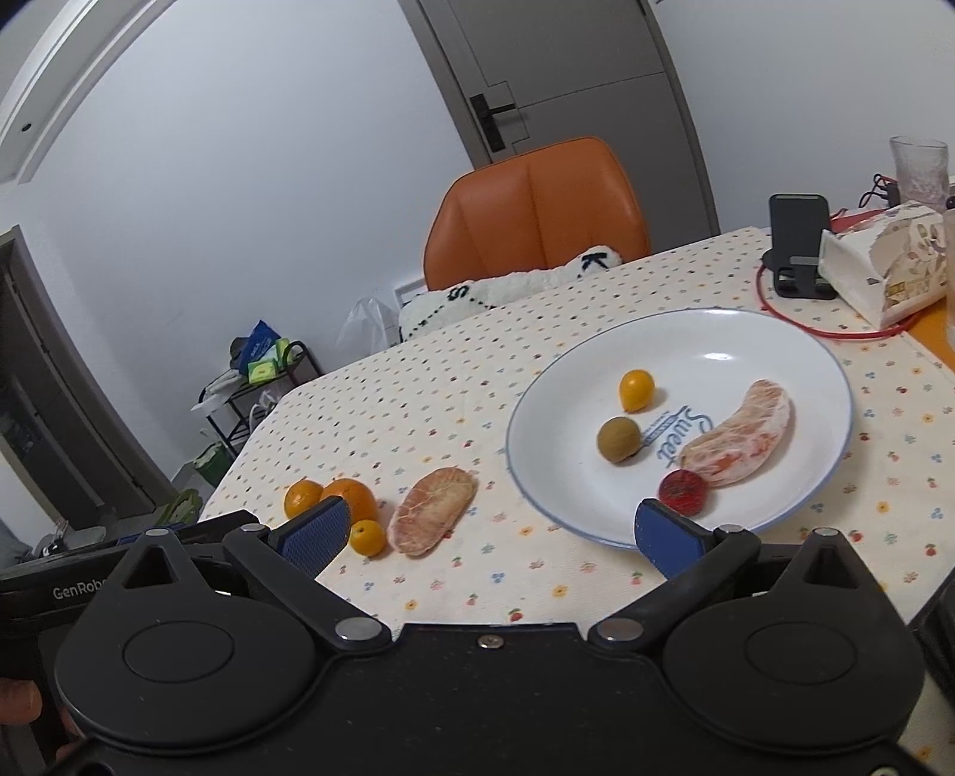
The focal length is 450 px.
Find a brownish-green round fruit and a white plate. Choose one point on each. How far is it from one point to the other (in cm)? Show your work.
Brownish-green round fruit: pixel (618, 437), depth ≈ 25.1 cm
White plate: pixel (704, 357), depth ≈ 29.0 cm
Gap across the image ≈ 9.3 cm
Depth gap = 29.0 − 25.1 = 3.9 cm
Straight-line distance = √(gap across the image² + depth gap²) = √(9.3² + 3.9²) = 10.1 cm
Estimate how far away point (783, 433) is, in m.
0.207
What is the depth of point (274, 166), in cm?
151.5
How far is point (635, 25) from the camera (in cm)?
119.1
